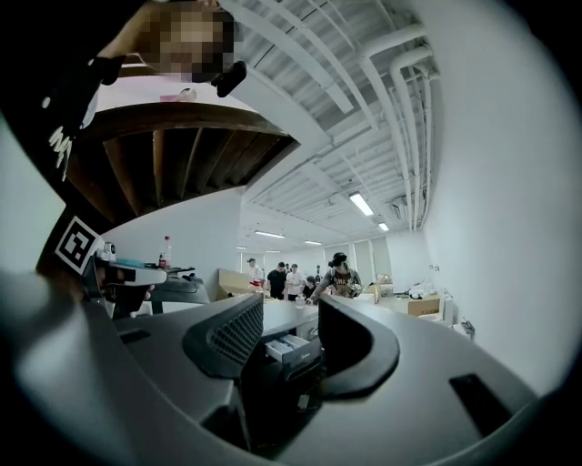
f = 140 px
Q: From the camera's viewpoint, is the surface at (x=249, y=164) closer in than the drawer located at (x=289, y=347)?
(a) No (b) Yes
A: a
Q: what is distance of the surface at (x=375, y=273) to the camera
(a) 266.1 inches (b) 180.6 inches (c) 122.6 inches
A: b
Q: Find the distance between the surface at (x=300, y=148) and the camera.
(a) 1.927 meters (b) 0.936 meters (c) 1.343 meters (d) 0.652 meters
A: c
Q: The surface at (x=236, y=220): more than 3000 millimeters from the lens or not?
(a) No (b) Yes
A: a
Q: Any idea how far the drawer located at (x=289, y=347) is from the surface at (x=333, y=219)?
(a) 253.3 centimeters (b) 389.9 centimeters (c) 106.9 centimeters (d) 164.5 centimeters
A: b
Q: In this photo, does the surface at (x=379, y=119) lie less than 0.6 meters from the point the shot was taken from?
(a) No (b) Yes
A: a
